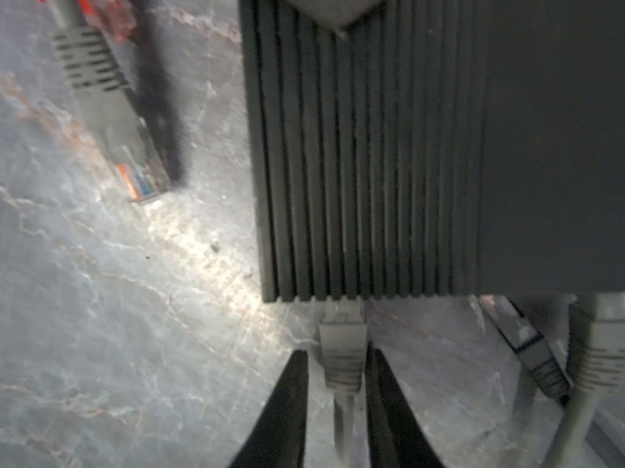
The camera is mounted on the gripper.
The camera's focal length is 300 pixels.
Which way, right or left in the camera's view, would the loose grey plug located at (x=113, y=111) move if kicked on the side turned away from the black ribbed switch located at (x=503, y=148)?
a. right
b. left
a
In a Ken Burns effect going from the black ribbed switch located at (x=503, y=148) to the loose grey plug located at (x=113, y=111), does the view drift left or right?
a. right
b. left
b
